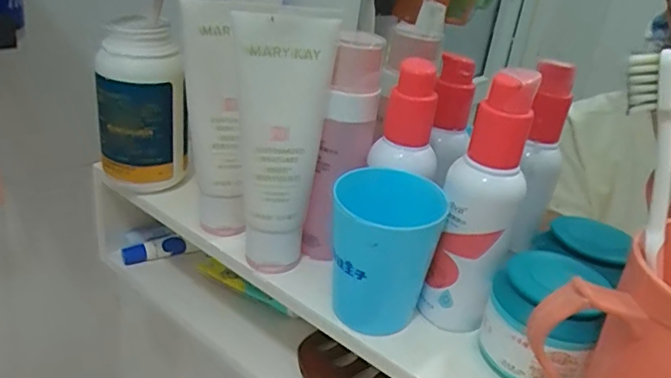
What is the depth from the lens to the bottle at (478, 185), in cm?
31.5
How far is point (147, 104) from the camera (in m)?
0.392
